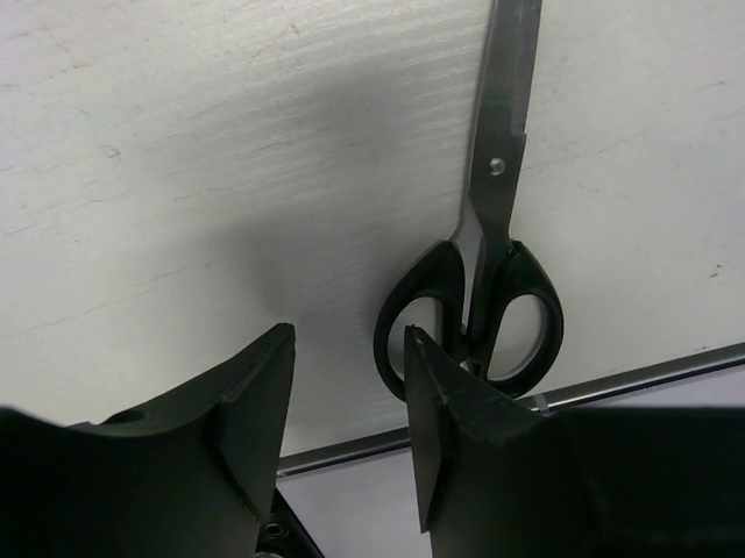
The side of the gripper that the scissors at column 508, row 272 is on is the right.
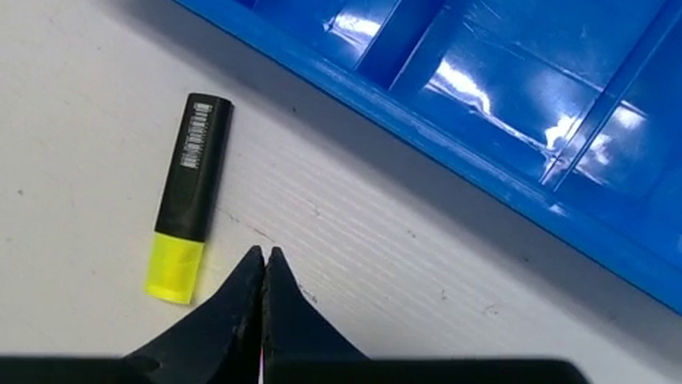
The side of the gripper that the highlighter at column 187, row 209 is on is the left.
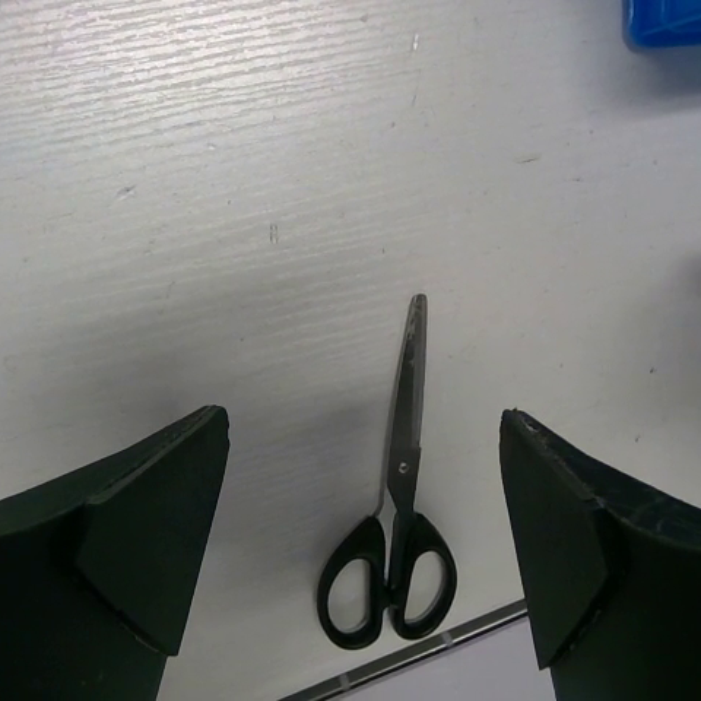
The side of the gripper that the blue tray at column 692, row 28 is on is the right.
